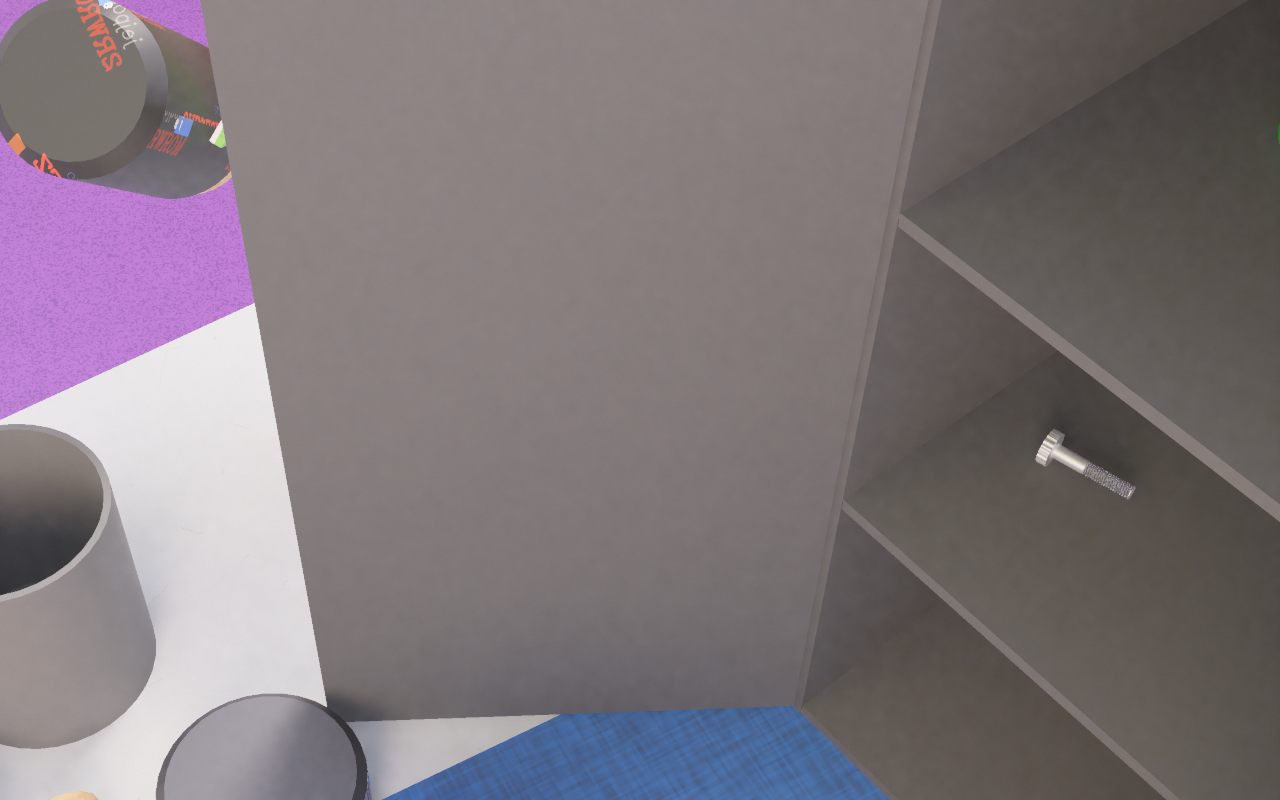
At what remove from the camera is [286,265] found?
1.912ft

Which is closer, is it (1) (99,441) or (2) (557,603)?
(2) (557,603)

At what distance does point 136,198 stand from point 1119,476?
174.2 centimetres

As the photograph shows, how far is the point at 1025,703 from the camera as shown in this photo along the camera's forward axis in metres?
0.812

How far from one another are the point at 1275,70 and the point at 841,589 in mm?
263

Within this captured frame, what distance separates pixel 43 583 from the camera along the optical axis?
2.329ft

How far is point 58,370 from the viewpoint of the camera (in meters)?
2.047

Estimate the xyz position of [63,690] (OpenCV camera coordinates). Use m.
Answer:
(-0.239, 0.120, 0.760)

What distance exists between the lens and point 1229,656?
0.654 metres

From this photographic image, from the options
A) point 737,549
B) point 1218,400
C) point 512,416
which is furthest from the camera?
point 737,549

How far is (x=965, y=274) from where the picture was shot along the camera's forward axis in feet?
1.866

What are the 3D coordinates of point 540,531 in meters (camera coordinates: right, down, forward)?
(-0.038, 0.050, 0.699)

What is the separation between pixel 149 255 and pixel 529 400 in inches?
64.15

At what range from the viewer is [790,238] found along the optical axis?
588 mm

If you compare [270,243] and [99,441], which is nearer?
[270,243]

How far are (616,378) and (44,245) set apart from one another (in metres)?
1.698

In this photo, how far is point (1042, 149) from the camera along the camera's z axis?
0.602 meters
